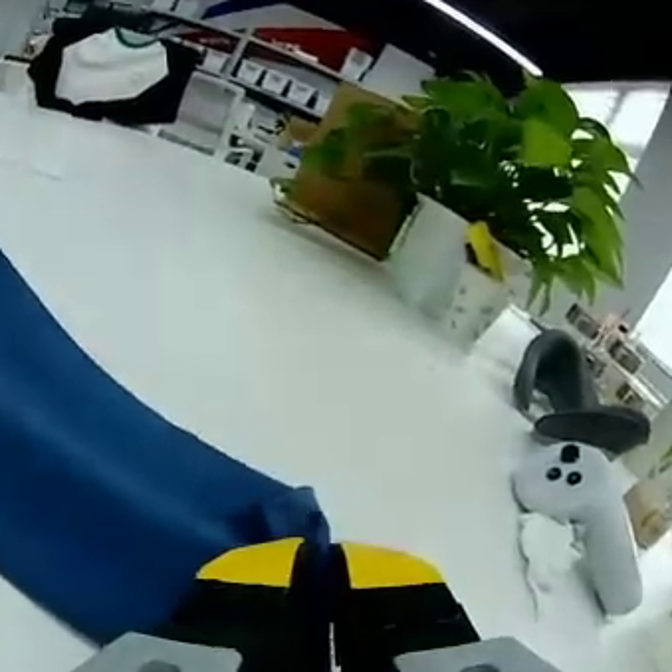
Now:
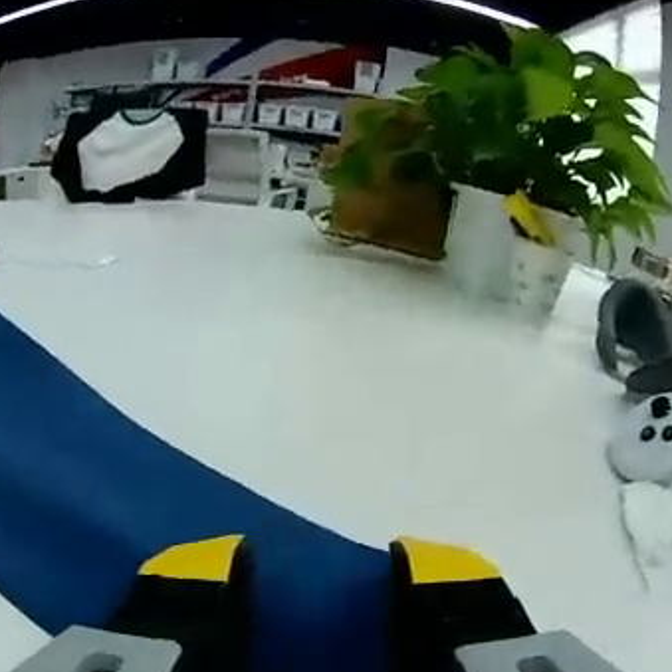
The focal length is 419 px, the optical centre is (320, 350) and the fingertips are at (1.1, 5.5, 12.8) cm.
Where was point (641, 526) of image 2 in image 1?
[537, 552]
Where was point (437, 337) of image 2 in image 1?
[375, 338]
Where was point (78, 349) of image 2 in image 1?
[31, 257]
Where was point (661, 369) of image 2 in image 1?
[571, 420]
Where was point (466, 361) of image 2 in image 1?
[399, 368]
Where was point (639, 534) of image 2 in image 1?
[534, 559]
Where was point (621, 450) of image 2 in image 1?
[525, 483]
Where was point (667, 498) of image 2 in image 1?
[562, 534]
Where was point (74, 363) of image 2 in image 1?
[29, 276]
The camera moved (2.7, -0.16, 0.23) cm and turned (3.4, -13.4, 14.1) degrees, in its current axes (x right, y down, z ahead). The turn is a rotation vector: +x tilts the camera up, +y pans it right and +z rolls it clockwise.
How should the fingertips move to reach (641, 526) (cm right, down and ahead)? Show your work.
Match in image 1: (537, 552)
Lens distortion: too large to triangulate
Depth by eye ≈ 14.1 cm
Right of the camera ≈ 15.1 cm
Down from the camera ≈ 8.3 cm
From the fingertips = (right, down, depth) − fingertips = (15.1, 8.3, 14.1) − (1.1, 5.5, 12.8) = (14.0, 2.8, 1.3) cm
Would closing now pinch that exact spot? no
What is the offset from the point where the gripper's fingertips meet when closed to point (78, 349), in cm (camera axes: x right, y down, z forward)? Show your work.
Match in image 1: (31, 257)
Lens distortion: too large to triangulate
Depth by eye ≈ 24.1 cm
Right of the camera ≈ -15.8 cm
Down from the camera ≈ -0.1 cm
From the fingertips = (right, down, depth) − fingertips = (-15.8, -0.1, 24.1) − (1.1, 5.5, 12.8) = (-16.9, -5.6, 11.3) cm
Would closing now pinch that exact spot? no
